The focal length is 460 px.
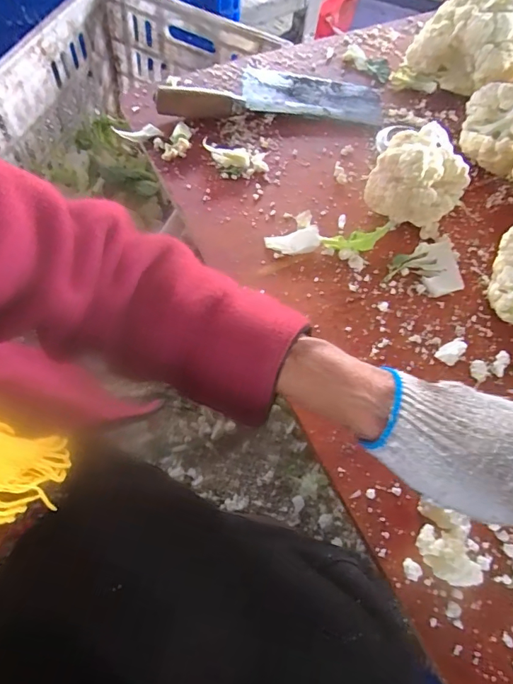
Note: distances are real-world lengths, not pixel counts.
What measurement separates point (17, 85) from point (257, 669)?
741mm

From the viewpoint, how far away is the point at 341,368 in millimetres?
258

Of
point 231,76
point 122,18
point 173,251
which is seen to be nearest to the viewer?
point 173,251

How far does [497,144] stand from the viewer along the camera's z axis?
1.517 feet

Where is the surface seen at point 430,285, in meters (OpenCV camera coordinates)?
(0.162, -0.053, 0.424)

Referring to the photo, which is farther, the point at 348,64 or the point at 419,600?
the point at 348,64

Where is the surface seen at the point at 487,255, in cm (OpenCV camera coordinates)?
(23.1, -8.6, 45.6)

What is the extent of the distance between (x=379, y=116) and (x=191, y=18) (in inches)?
15.36

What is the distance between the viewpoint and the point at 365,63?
1.928 ft

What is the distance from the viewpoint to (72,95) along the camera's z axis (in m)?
0.772

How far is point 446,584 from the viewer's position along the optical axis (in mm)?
326

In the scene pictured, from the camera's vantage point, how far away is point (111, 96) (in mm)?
873

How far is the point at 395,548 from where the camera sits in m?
0.336

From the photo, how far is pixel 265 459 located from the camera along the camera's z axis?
711 mm

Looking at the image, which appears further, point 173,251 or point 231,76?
point 231,76

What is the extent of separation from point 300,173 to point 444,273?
7.38 inches

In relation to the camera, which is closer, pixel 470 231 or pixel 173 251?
pixel 173 251

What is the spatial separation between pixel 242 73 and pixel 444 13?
0.775 feet

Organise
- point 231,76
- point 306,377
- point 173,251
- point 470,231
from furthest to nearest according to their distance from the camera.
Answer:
1. point 231,76
2. point 470,231
3. point 173,251
4. point 306,377

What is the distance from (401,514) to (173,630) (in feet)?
0.589

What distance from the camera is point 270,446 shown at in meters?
0.717

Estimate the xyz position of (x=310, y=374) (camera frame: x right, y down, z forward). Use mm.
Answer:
(32, 19, 264)

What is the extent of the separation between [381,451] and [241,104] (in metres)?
0.429
